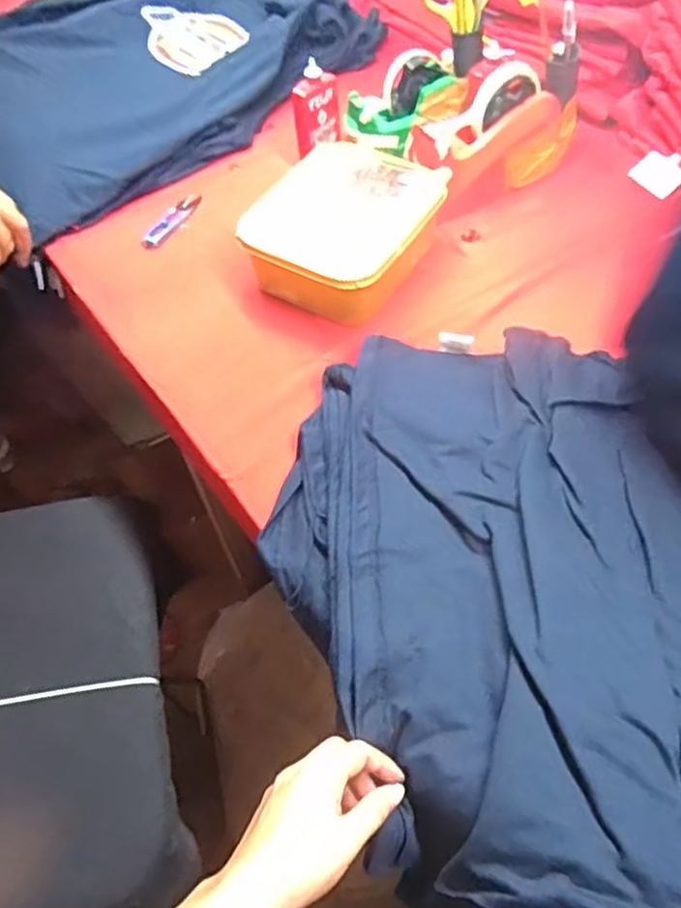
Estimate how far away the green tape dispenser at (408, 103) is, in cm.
85.6
